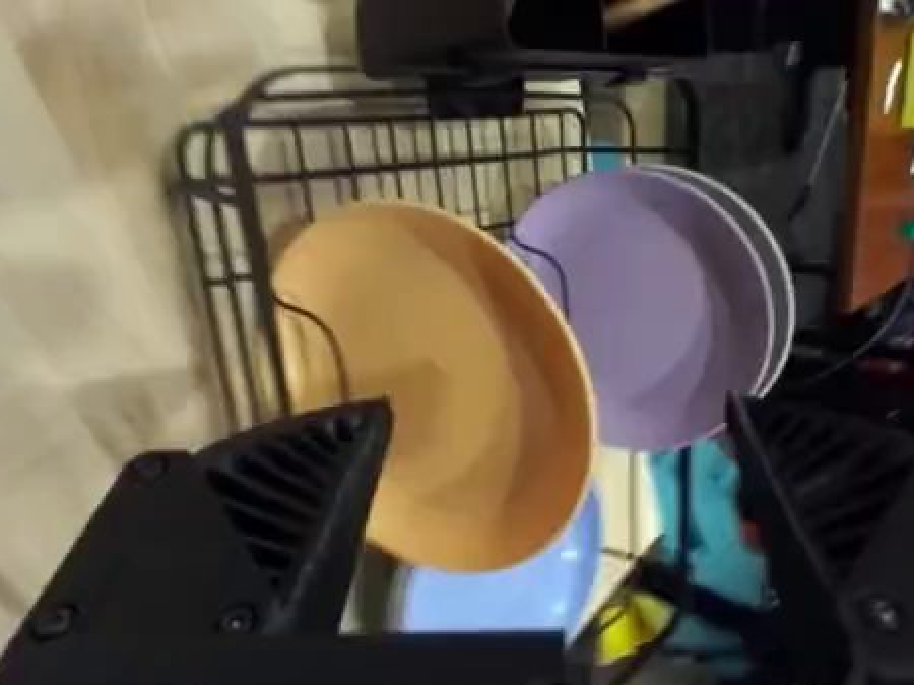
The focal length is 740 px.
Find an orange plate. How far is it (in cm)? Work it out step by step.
Location: (435, 377)
Edge pixels: (340, 208), (535, 551)
Size in pixels = sqrt((535 - 340)**2 + (551 - 208)**2) = 395 px
Physical size ~ 16.9 cm
Distance from the camera = focal length * physical size / size in pixels = 740 * 16.9 / 395 = 31.7 cm
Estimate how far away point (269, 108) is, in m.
0.347
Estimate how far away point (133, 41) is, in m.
0.298
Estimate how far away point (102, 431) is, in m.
0.317
